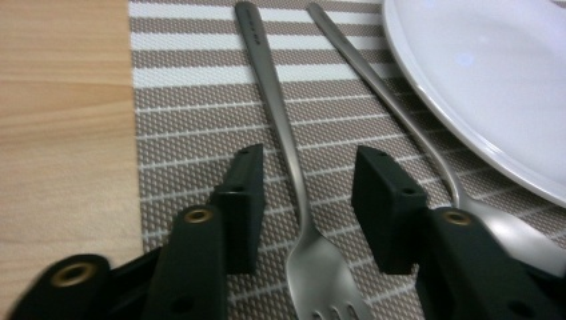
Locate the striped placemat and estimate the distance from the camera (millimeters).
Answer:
(186, 134), 116 millimeters

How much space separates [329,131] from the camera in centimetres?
13.4

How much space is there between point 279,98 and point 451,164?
90 millimetres

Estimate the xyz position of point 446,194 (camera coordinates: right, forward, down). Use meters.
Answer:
(0.075, 0.132, 0.015)

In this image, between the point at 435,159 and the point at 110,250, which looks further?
the point at 435,159

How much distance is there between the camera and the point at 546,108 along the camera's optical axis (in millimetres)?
177

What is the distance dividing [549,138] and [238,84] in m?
0.18

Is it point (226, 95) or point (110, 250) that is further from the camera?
point (226, 95)

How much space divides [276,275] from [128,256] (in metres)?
0.05

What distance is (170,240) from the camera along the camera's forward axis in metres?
0.06

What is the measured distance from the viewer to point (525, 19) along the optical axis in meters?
0.22

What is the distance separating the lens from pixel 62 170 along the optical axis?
0.10m

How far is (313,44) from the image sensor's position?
0.529ft

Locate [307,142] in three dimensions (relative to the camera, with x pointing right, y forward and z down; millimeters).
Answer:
(11, 128, -8)

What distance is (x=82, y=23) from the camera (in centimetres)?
13.1

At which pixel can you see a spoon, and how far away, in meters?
(511,231), 0.107 meters

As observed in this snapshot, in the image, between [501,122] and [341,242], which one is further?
[501,122]

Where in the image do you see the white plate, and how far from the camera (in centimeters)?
(481, 80), 17.5 centimeters

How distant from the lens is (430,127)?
0.493ft

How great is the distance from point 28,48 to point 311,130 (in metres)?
0.12

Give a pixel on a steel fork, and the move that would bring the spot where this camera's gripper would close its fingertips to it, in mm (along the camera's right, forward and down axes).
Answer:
(294, 174), offset (-5, 2, -2)
